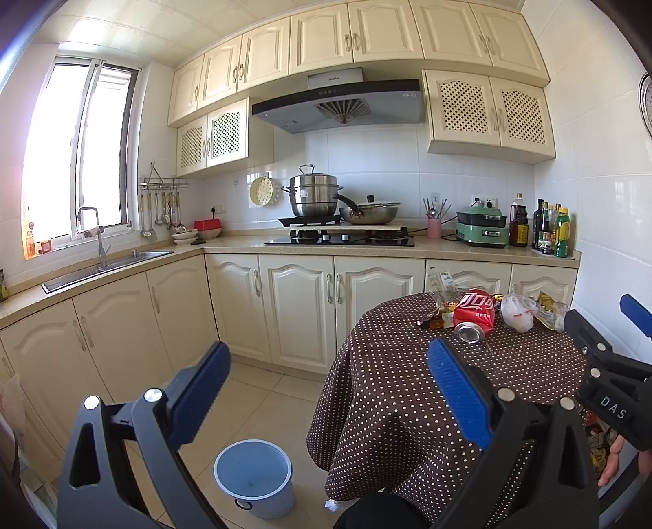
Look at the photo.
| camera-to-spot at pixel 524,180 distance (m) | 1.2 |
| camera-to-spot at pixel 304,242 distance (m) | 1.3 |
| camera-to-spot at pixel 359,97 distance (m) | 1.0 |
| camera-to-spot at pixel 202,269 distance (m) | 1.4 |
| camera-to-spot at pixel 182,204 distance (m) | 1.8 |
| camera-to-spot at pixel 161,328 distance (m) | 1.1 |
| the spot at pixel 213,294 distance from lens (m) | 1.4 |
